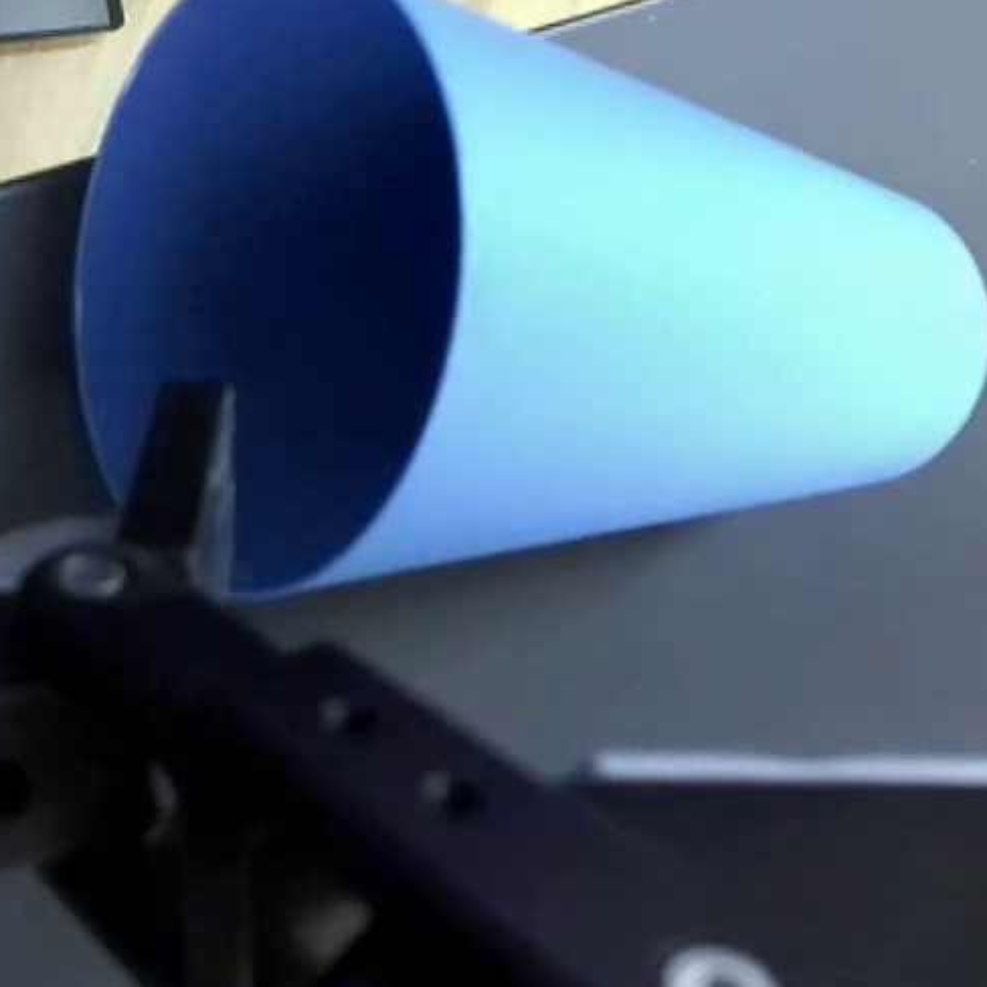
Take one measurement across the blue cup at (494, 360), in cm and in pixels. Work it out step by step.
Physical span ≈ 12.9 cm
Opposite edges: (89, 191), (815, 494)
Apparent span = √((815 - 89)² + (494 - 191)²) = 787 px
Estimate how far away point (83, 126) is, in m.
1.061
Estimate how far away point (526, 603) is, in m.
0.285
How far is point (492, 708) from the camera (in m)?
0.278
